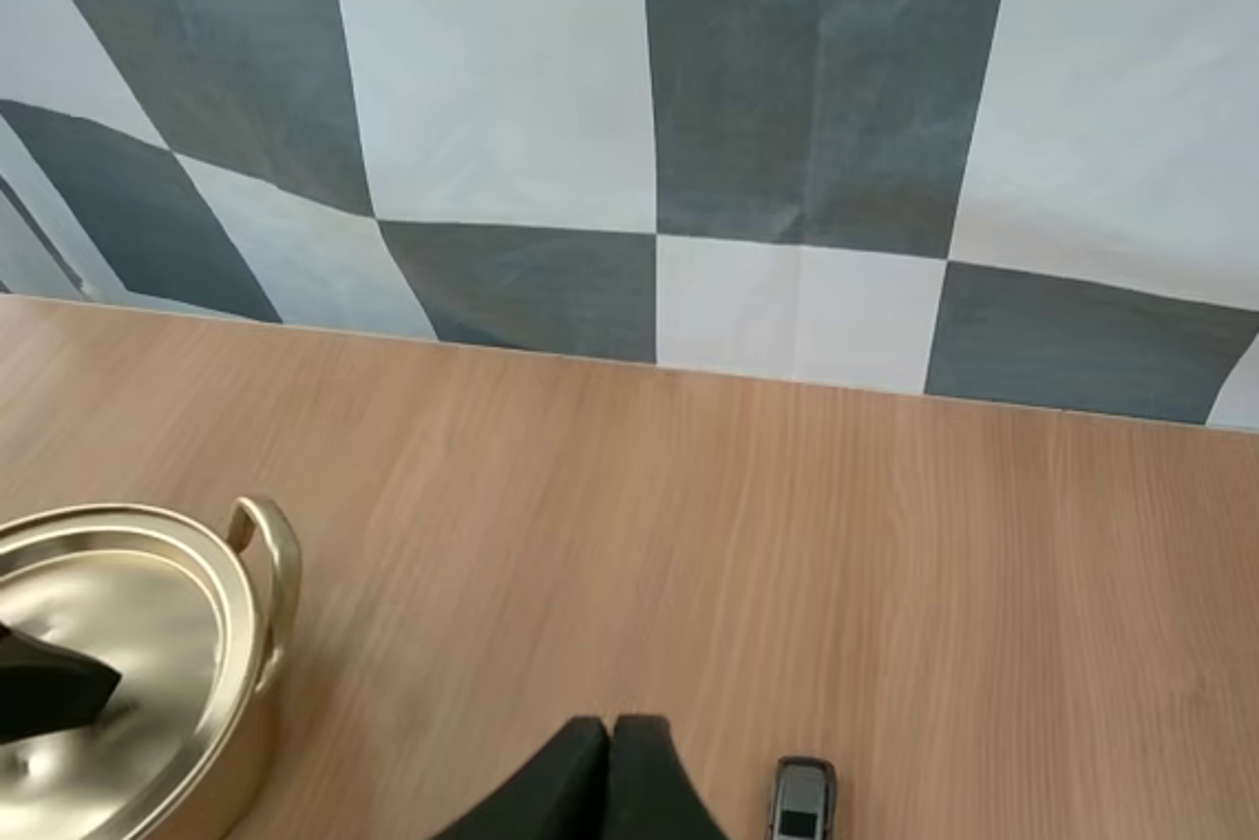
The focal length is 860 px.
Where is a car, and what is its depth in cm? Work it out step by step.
Location: (807, 788)
Endpoints: (767, 834), (830, 839)
Apparent size = √((830 - 767)² + (839 - 834)²) = 63 px
True size ≈ 2.5 cm
Distance from the camera = focal length · true size / apparent size = 860 · 2.5 / 63 = 34.1 cm
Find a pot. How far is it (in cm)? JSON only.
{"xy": [115, 803], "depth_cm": 29.8}
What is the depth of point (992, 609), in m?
0.41
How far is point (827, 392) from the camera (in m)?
0.49
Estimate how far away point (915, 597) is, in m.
0.41
